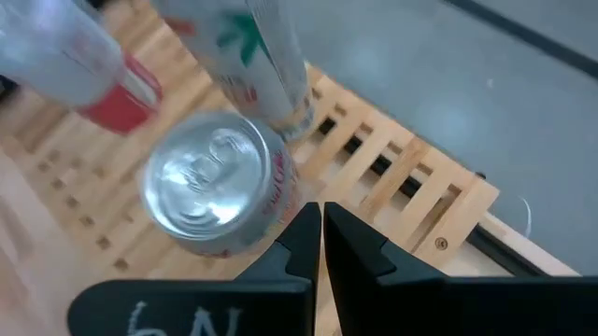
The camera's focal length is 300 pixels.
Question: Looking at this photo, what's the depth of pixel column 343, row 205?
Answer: It's roughly 9.0 in from the lens.

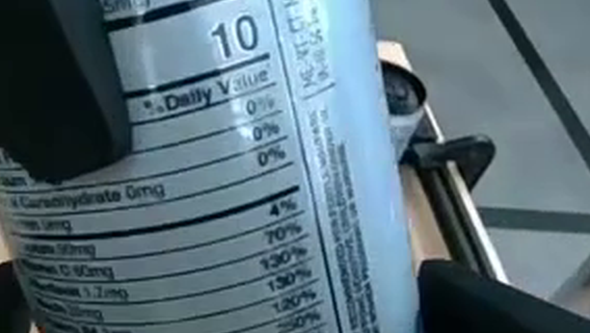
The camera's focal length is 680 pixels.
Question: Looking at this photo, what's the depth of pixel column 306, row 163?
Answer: It's roughly 3.1 in from the lens.

